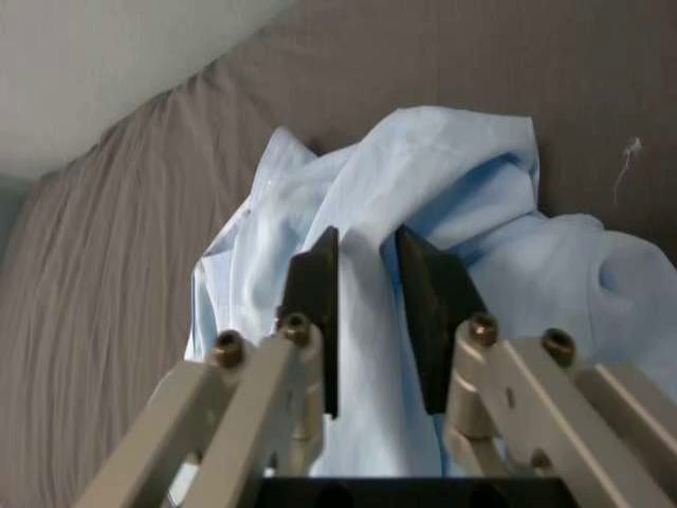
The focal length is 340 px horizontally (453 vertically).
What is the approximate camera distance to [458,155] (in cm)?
16.1

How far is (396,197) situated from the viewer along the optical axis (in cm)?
15.8

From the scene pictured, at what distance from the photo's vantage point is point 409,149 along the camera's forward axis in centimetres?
16.8

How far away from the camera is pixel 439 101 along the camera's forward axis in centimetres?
26.6

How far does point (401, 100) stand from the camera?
291 millimetres
